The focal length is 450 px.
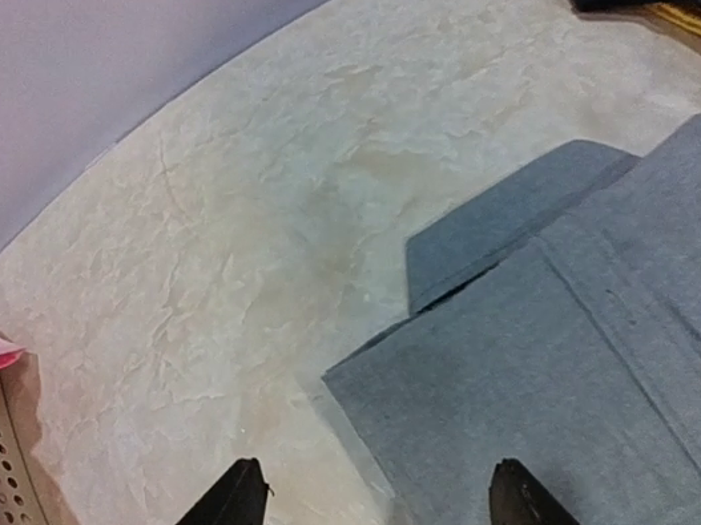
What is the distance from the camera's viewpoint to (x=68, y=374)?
0.955ft

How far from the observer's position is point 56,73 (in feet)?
1.079

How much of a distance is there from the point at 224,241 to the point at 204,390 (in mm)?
101

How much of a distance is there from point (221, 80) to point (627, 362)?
1.266ft

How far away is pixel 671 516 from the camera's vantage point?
0.445 feet

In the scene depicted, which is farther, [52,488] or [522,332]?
[52,488]

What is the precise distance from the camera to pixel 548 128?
0.883 feet

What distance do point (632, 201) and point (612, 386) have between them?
8.9 centimetres

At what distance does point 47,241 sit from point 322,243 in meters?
0.285

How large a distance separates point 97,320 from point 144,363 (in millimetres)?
63

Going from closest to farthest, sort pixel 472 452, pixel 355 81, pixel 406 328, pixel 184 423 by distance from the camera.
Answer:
1. pixel 472 452
2. pixel 406 328
3. pixel 184 423
4. pixel 355 81

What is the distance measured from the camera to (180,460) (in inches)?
9.48

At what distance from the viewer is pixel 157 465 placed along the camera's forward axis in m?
0.243

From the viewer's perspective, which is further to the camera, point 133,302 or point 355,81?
point 355,81

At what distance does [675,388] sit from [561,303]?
0.064 meters

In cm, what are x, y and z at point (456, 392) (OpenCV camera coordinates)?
(4.7, 5.9, 19.5)

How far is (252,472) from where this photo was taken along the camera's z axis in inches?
3.53

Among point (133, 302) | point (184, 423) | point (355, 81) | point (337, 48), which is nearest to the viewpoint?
point (184, 423)

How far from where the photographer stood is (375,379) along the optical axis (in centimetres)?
21.4

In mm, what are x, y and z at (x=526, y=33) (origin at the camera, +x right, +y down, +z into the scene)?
(139, -183, 312)

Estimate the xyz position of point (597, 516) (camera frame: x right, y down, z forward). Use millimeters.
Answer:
(102, 108, 150)

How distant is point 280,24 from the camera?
1.359 feet

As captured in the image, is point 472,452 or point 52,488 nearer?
point 472,452
